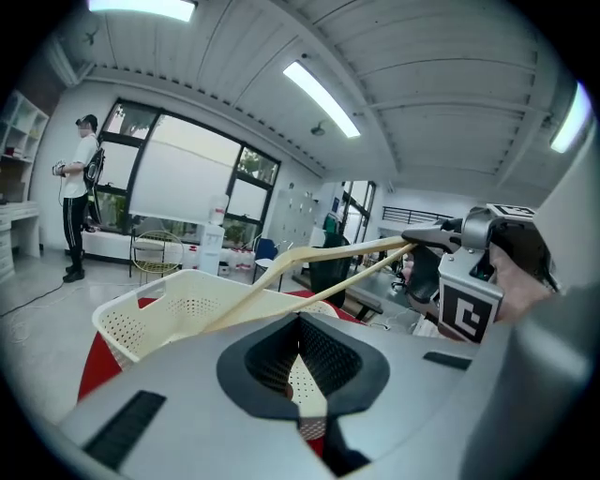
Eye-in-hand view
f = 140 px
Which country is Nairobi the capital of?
Nairobi is the capital of Kenya.
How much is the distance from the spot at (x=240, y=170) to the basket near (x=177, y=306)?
2.98 m.
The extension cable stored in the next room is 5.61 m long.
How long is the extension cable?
The extension cable is 5.61 m long.
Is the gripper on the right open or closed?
It looks closed on a pale tan strip.
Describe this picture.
A fisheye view of a bright room shows a pale perforated basket near gripper hardware, with a person standing by the windows in the background.
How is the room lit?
Bright ceiling lights and window daylight
